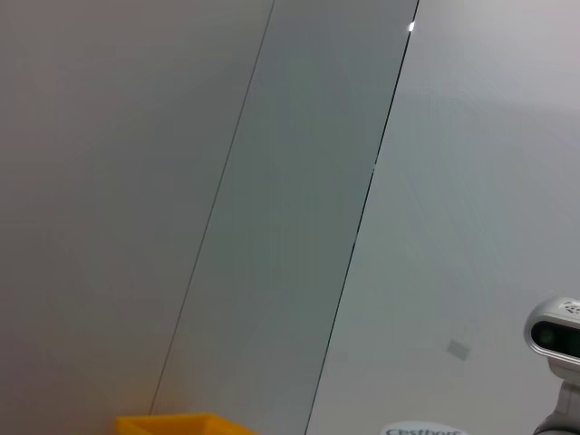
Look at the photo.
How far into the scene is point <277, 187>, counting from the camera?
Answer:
69.4 cm.
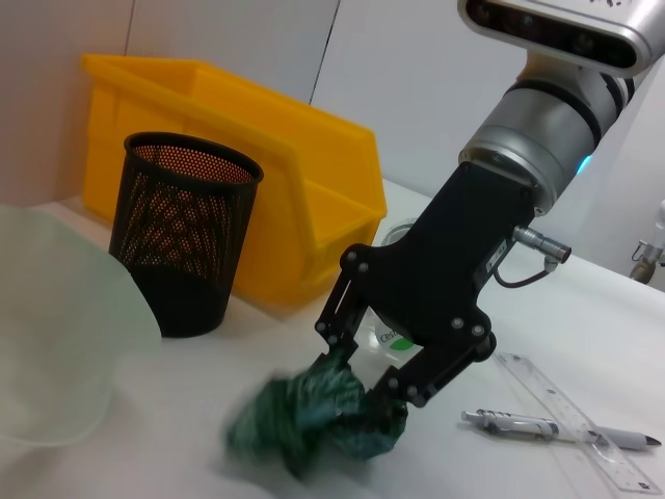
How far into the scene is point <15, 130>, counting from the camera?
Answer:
44.2 cm.
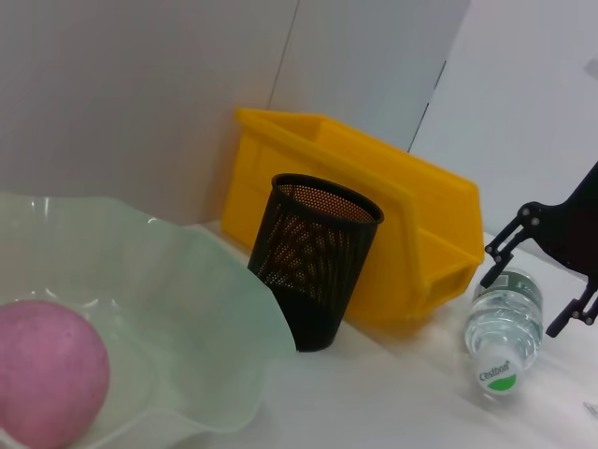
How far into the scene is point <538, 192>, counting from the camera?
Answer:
81.8 cm.
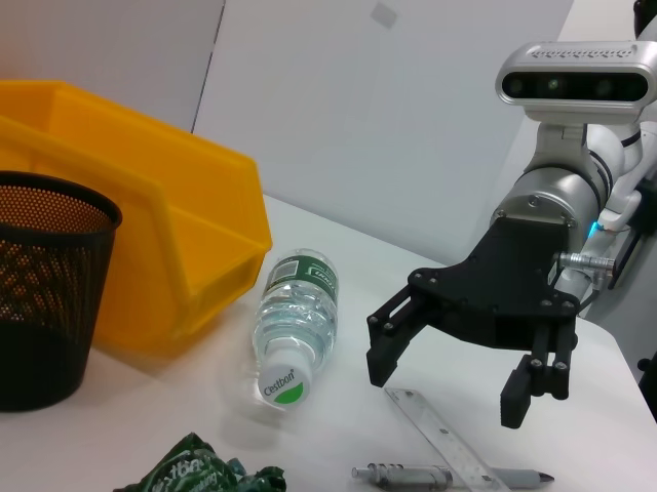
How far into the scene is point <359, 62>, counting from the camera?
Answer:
78.2 cm.
